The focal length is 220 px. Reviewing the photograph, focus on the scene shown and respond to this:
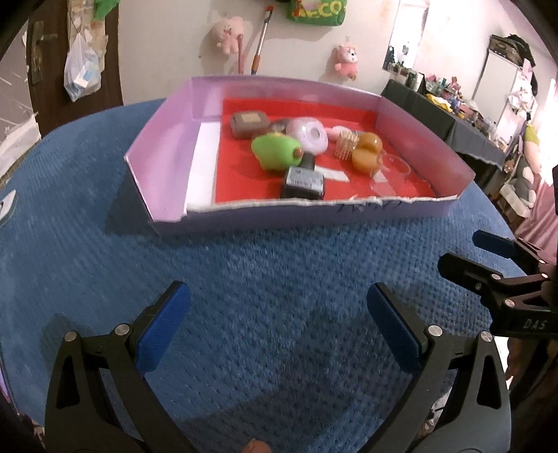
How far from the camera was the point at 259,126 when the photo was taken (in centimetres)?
23.5

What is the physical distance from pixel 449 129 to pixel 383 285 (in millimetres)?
1270

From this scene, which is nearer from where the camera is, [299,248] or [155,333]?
[155,333]

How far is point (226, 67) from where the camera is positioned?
101.1 centimetres

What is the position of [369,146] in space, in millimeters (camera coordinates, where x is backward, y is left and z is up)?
(-231, -111, 91)

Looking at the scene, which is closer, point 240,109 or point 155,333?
point 155,333

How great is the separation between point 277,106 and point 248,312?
27.8 cm

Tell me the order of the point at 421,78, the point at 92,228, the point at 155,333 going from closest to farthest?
the point at 155,333 < the point at 92,228 < the point at 421,78

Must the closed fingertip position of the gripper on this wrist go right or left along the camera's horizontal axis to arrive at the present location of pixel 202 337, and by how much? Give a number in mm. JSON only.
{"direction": "left", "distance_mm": 41}

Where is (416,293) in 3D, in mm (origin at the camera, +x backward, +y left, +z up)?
(-137, -110, -55)

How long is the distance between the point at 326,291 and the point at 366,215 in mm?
67

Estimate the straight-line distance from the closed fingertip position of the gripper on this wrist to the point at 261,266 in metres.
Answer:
0.015

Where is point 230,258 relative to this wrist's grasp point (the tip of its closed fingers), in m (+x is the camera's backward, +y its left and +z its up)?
(-0.010, 0.031, 0.011)

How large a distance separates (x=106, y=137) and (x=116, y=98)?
1.128m

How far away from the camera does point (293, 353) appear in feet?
0.343

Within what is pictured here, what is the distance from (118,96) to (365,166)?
1.441 meters

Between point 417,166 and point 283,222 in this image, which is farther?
point 417,166

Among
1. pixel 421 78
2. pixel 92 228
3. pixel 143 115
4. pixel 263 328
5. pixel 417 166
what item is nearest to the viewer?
pixel 263 328

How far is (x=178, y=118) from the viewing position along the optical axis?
0.662 feet

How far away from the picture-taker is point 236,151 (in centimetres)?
22.5

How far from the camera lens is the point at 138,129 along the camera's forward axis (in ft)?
0.827

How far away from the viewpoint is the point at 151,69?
87.3 cm

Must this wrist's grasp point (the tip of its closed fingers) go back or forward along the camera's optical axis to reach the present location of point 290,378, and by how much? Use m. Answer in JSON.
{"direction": "back", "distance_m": 0.036}

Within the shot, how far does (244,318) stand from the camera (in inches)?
4.54

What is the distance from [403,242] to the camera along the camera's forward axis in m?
0.170

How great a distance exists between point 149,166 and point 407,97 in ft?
5.087

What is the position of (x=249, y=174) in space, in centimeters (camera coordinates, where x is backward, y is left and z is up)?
(-19.9, 2.6, 4.6)
